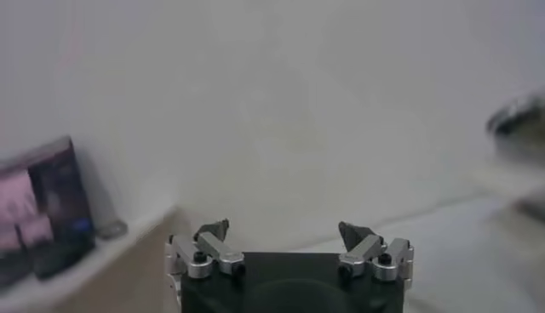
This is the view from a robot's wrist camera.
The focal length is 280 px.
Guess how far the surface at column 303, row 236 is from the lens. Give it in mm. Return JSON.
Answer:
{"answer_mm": 666}
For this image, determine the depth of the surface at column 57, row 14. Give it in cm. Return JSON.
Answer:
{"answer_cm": 67.0}
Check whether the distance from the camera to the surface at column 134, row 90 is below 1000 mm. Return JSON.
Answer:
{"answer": true}
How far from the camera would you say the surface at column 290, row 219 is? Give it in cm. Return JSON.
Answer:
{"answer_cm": 66.4}
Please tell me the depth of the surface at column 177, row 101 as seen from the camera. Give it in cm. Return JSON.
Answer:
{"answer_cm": 67.2}
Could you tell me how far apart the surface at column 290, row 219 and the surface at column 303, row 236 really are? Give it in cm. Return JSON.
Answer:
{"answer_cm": 5.3}
